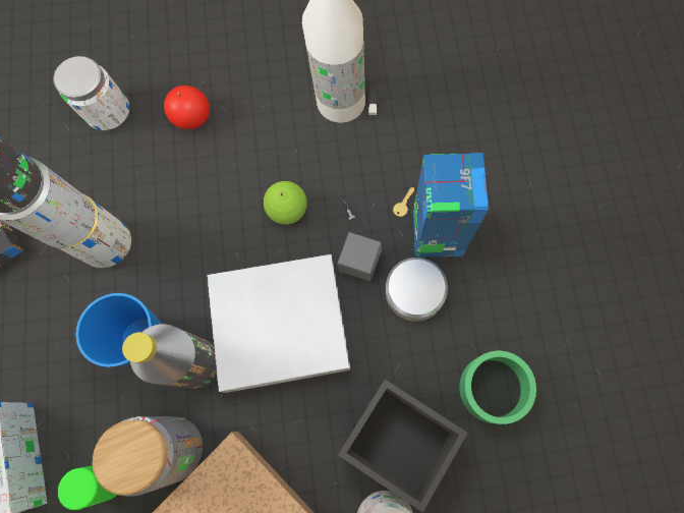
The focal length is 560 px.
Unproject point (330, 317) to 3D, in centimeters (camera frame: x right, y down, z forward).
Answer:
(-1.5, 8.1, 75.2)

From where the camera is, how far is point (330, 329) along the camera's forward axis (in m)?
0.75

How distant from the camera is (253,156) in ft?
2.84

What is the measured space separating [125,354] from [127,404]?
0.22 m

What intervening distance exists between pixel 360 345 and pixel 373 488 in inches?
7.27

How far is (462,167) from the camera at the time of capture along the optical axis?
2.072ft

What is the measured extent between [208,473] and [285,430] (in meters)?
0.11

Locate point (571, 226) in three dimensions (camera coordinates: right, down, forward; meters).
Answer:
(0.339, -0.045, 0.807)

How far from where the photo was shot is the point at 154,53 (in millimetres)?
923

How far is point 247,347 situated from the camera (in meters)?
0.75

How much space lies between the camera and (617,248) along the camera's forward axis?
79.4 centimetres

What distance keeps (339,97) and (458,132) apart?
195mm

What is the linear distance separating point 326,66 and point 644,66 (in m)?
0.53

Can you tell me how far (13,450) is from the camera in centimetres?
71.4

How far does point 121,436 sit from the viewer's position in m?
0.63

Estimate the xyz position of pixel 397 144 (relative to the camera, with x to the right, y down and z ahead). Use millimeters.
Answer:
(85, -173, 858)

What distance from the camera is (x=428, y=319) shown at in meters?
0.78

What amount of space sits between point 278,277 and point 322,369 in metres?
0.14
